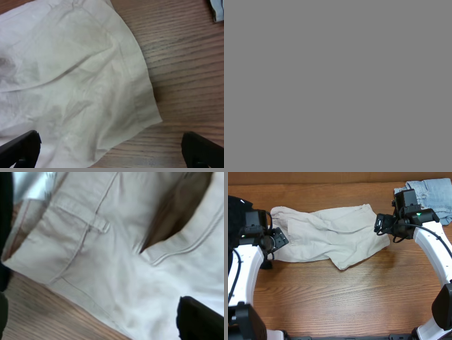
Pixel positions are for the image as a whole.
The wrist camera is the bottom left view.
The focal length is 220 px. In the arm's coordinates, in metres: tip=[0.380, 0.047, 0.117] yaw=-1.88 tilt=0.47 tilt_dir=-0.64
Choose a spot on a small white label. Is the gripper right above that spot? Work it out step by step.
Small white label: pixel (33, 182)
Spot straight below the gripper: (73, 258)
Offset right in the picture: about -0.038 m
Offset up in the picture: about 0.074 m
Picture right, in the arm's axes = (cos(yaw), sin(yaw)) = (cos(-1.88), sin(-1.88)) = (-0.304, -0.953)
Picture up, in the arm's axes = (-sin(yaw), cos(yaw)) = (0.953, -0.304)
Move = offset right * picture right + offset up * picture up = -0.038 * (-0.304, -0.953) + 0.074 * (0.953, -0.304) = (0.082, 0.014) m
Target = tip + move = (0.380, 0.047) + (0.082, 0.014) = (0.462, 0.061) m
Length of the move = sqrt(0.082^2 + 0.014^2) = 0.083 m
Lined up (within 0.02 m)? 0.083 >= 0.02, so no
